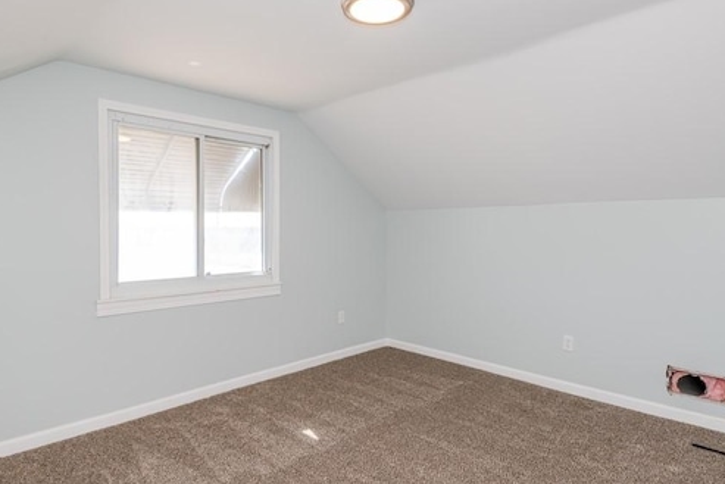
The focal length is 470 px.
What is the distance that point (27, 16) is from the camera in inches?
66.4

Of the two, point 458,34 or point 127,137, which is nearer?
point 458,34

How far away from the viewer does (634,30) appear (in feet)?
7.25

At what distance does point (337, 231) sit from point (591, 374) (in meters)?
2.35

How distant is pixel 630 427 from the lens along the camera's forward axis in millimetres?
2988

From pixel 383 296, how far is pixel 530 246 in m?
1.62

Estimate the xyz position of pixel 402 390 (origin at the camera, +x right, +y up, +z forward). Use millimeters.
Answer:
(297, -1129, 3588)

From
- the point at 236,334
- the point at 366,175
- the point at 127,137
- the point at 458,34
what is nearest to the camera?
the point at 458,34

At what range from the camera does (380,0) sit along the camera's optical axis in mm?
1930

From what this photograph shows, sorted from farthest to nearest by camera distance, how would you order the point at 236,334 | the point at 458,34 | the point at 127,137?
the point at 236,334 > the point at 127,137 > the point at 458,34

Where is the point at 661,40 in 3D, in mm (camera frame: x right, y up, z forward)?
(1378, 932, 2219)

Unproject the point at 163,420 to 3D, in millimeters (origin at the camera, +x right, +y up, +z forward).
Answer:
(-1285, -1150, 2991)

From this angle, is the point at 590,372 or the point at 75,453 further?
the point at 590,372

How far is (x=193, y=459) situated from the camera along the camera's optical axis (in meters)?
2.48

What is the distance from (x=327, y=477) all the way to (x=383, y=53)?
226cm

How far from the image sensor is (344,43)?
8.07ft

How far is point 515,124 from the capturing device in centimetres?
310

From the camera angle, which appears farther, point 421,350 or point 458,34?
point 421,350

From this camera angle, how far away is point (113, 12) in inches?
80.1

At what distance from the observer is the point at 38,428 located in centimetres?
261

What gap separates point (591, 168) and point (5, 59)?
337 cm

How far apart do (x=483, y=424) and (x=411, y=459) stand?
0.69 meters

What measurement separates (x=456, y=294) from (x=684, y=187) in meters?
1.93
